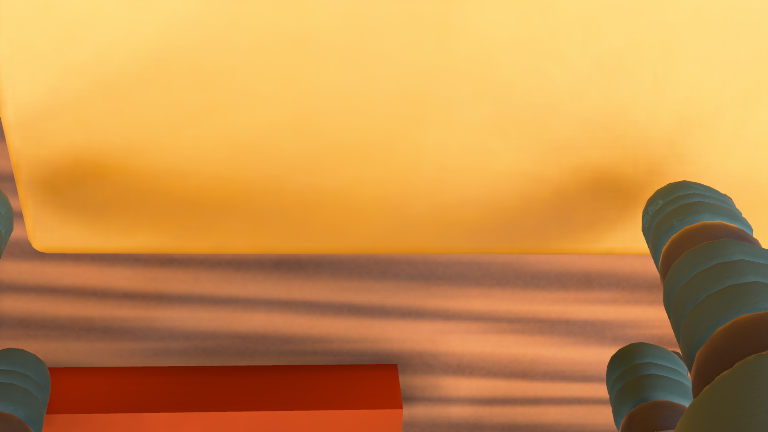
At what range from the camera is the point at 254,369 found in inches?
8.33

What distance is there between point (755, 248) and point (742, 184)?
2.15 inches

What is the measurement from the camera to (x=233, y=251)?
0.140m

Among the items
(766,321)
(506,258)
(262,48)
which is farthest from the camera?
(506,258)

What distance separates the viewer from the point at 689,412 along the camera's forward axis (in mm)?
67

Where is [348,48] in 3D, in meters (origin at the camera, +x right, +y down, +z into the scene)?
(-0.007, -0.032, 0.122)

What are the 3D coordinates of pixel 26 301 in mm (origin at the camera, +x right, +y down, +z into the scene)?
(-111, 27, 198)

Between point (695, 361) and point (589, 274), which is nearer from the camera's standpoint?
point (695, 361)

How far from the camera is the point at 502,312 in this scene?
0.690ft

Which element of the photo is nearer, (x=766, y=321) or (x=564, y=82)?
(x=766, y=321)

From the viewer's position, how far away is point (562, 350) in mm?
219

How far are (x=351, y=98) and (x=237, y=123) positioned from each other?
23 mm

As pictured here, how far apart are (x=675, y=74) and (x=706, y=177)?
0.025 metres

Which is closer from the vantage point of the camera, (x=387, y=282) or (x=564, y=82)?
(x=564, y=82)

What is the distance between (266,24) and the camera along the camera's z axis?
120 mm

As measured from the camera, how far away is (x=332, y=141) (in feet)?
0.427

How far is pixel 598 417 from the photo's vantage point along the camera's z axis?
0.764ft

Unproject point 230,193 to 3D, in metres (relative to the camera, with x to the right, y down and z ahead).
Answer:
(-0.032, -0.005, 0.134)

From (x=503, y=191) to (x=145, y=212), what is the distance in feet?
0.251

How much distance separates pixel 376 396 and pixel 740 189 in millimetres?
120

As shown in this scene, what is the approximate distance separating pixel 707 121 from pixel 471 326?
0.343ft

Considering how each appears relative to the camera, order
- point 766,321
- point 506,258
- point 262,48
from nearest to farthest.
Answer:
point 766,321 < point 262,48 < point 506,258

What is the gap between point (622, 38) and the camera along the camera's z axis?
0.409 feet
